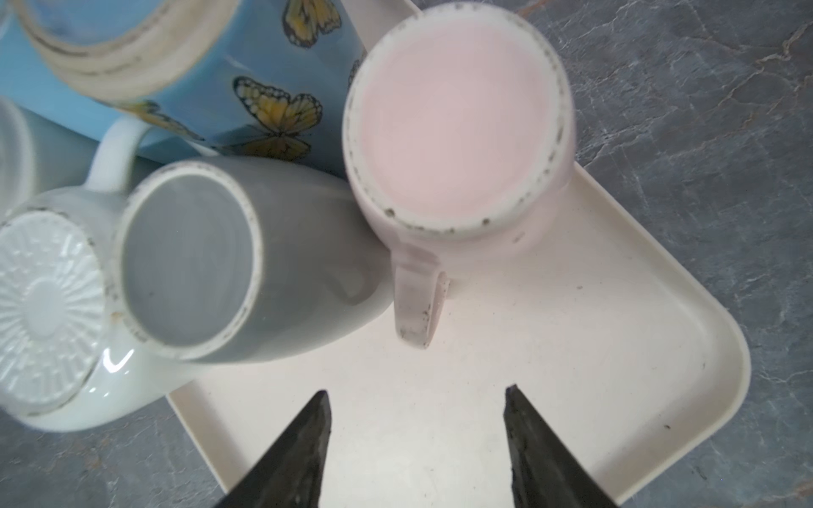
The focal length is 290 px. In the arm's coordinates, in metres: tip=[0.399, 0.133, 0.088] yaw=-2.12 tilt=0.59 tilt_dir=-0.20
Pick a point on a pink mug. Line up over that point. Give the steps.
Pink mug: pixel (458, 131)
Going straight down, the gripper lands at: (441, 352)
Offset right in the picture ≈ 0.018 m
Offset up in the picture ≈ 0.073 m
Picture right, in the arm's axes = (cos(yaw), sin(yaw)) = (cos(-2.12), sin(-2.12)) = (-0.522, -0.853)
Picture up, in the arm's axes = (-sin(yaw), cos(yaw)) = (0.853, -0.522)
Move = offset right × picture right + offset up × picture up = 0.018 × (-0.522, -0.853) + 0.073 × (0.853, -0.522) = (0.053, -0.053) m
New position = tip + move = (0.399, 0.133) + (0.053, -0.053) = (0.452, 0.080) m
Length of the move = √(0.053² + (-0.053)²) = 0.075 m
Already lined up (within 0.02 m)? 0.075 ≥ 0.02, so no
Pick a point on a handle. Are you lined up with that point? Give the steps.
Handle: pixel (111, 166)
Going straight down, the gripper lands at: (441, 352)
Offset right in the picture ≈ -0.125 m
Offset up in the picture ≈ 0.081 m
Picture right, in the arm's axes = (cos(yaw), sin(yaw)) = (cos(-2.12), sin(-2.12)) = (-0.522, -0.853)
Picture up, in the arm's axes = (-sin(yaw), cos(yaw)) = (0.853, -0.522)
Move = offset right × picture right + offset up × picture up = -0.125 × (-0.522, -0.853) + 0.081 × (0.853, -0.522) = (0.134, 0.064) m
New position = tip + move = (0.399, 0.133) + (0.134, 0.064) = (0.533, 0.197) m
Length of the move = √(0.134² + 0.064²) = 0.148 m
Lined up (within 0.02 m)? 0.148 ≥ 0.02, so no
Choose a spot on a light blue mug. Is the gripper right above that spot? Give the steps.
Light blue mug: pixel (235, 73)
Going straight down, the gripper lands at: (441, 352)
Offset right in the picture ≈ -0.045 m
Offset up in the picture ≈ 0.094 m
Picture right, in the arm's axes = (cos(yaw), sin(yaw)) = (cos(-2.12), sin(-2.12)) = (-0.522, -0.853)
Picture up, in the arm's axes = (-sin(yaw), cos(yaw)) = (0.853, -0.522)
Move = offset right × picture right + offset up × picture up = -0.045 × (-0.522, -0.853) + 0.094 × (0.853, -0.522) = (0.104, -0.011) m
New position = tip + move = (0.399, 0.133) + (0.104, -0.011) = (0.503, 0.122) m
Length of the move = √(0.104² + (-0.011)²) = 0.105 m
Lined up (within 0.02 m)? 0.105 ≥ 0.02, so no
